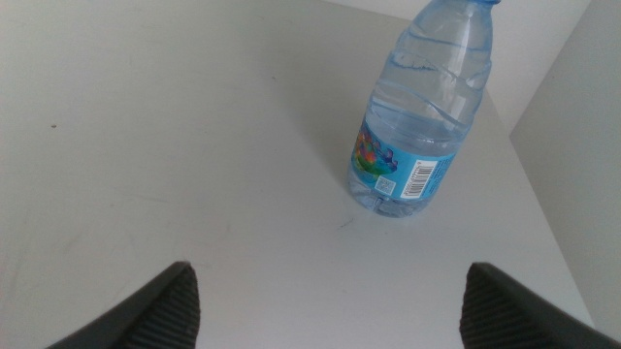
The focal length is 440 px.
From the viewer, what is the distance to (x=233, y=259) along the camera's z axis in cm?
25.7

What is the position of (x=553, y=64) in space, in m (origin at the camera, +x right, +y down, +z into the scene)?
(0.335, -0.150, 0.607)

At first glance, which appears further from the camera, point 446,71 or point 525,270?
point 525,270

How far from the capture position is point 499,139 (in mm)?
413

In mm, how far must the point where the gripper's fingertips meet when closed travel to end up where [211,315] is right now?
132

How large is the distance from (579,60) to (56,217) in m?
0.591

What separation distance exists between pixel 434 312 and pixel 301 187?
119 millimetres

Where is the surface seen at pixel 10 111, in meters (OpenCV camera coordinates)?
(-0.210, -0.043, 0.308)

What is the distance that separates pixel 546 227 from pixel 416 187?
0.126 metres

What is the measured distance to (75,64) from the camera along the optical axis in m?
0.364

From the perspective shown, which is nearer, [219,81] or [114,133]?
[114,133]

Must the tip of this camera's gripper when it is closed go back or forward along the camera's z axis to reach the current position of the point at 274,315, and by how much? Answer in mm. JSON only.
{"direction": "forward", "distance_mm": 118}

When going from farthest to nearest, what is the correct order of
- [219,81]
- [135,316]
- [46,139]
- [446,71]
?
[219,81] > [46,139] > [446,71] > [135,316]

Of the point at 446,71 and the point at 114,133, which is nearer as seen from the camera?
the point at 446,71

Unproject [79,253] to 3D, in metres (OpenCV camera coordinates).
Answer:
(-0.126, 0.043, 0.240)

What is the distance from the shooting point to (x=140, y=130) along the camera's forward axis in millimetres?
321

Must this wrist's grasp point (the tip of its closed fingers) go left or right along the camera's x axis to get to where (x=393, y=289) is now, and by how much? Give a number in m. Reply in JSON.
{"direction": "right", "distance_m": 0.043}

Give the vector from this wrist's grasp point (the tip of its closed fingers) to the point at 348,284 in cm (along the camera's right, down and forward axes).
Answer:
(1.6, 3.4, 14.1)

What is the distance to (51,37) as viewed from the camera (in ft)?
1.265

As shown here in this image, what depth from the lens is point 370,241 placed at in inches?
11.33

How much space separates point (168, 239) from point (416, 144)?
157 millimetres

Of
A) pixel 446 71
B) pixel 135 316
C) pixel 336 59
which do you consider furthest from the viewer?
pixel 336 59

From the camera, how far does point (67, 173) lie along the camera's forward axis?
0.914 ft

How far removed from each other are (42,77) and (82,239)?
170 mm

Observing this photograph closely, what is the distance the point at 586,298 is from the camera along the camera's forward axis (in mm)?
474

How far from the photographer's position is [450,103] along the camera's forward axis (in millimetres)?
249

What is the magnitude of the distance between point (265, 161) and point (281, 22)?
0.240 m
